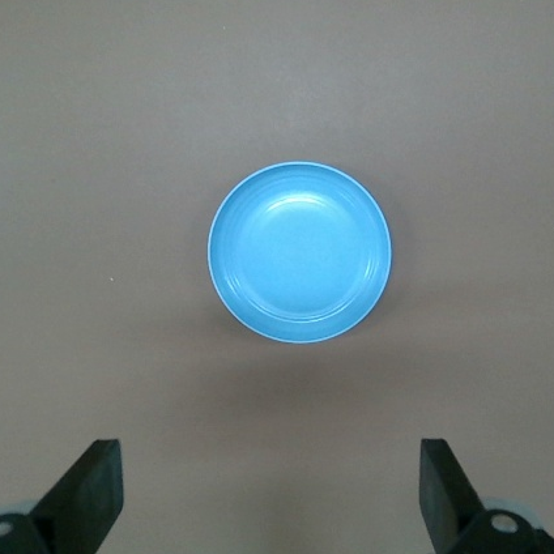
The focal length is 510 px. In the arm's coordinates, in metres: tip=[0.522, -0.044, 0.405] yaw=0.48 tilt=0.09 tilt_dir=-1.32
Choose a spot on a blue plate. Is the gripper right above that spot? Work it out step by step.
Blue plate: at (298, 243)
Spot straight below the gripper: (302, 253)
Error right in the picture: about -0.005 m
Error up in the picture: about 0.010 m
Picture right, in the arm's axes = (cos(yaw), sin(yaw)) = (cos(0.48), sin(0.48)) = (0.887, 0.462)
Picture up, in the arm's axes = (-sin(yaw), cos(yaw)) = (-0.462, 0.887)
Move = error right * picture right + error up * picture up = -0.005 * (0.887, 0.462) + 0.010 * (-0.462, 0.887) = (-0.009, 0.007) m
New position = tip + move = (0.522, -0.044) + (-0.009, 0.007) = (0.513, -0.037) m
Distance to move = sqrt((-0.009)^2 + 0.007^2) = 0.011 m
Lined up (within 0.02 m)? 0.011 < 0.02, so yes
